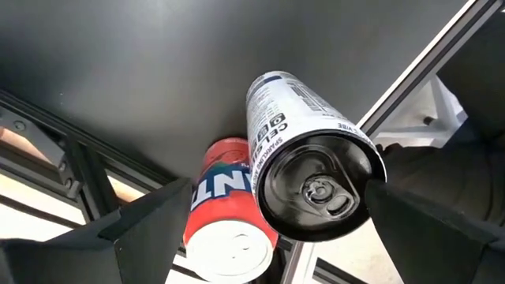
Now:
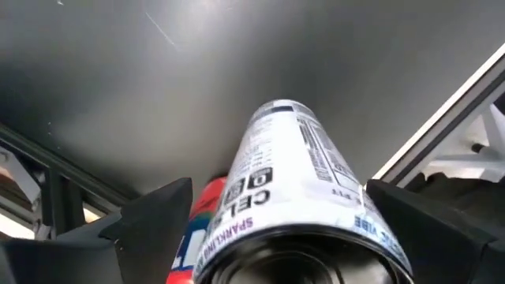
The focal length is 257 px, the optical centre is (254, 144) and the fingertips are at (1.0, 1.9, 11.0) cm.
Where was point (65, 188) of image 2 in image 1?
[86, 153]
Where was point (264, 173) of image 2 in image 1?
[278, 117]
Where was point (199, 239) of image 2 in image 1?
[220, 179]
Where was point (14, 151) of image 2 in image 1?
[31, 119]
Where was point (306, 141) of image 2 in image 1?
[299, 94]
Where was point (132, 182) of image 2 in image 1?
[145, 150]
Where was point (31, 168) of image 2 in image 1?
[51, 133]
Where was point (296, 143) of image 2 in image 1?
[292, 97]
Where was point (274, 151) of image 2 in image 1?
[279, 104]
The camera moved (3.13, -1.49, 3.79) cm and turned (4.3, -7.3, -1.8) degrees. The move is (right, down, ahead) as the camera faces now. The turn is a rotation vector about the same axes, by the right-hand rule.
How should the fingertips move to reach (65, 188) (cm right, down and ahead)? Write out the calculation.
In image 1: (86, 153)
Lens distortion: small
Without the rotation = (86, 153) rotated by (-4.3, 7.3, 1.8) degrees = (128, 167)
Shift in x = 128 - 65 = 63 px
Pixels from centre = 128 - 254 = -126 px
Depth = (focal length * move right - pixels from centre * move ahead) / shift = (257 * 3.13 - (-126) * 3.79) / 63 = (804.41 - (-477.54)) / 63 = 1281.95 / 63 = 20.3 cm
Right of the camera: about -15.2 cm
Down from the camera: about 3.5 cm
Offset = (right, down, depth) - fingertips = (-15.2, 3.5, 20.3) - (1.0, 1.9, 11.0) = (-16.2, 1.6, 9.3) cm
Would the fingertips close on that exact spot? no
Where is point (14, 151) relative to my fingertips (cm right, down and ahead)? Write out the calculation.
In image 1: (31, 119)
Lens distortion: small
Without the rotation = (31, 119) rotated by (-4.3, 7.3, 1.8) degrees = (84, 134)
Shift in x = 84 - 14 = 70 px
Pixels from centre = 84 - 254 = -170 px
Depth = (focal length * move right - pixels from centre * move ahead) / shift = (257 * 3.13 - (-170) * 3.79) / 70 = (804.41 - (-644.3)) / 70 = 1448.71 / 70 = 20.7 cm
Right of the camera: about -19.7 cm
Down from the camera: about 0.6 cm
Offset = (right, down, depth) - fingertips = (-19.7, 0.6, 20.7) - (1.0, 1.9, 11.0) = (-20.7, -1.3, 9.7) cm
Would the fingertips close on that exact spot? no
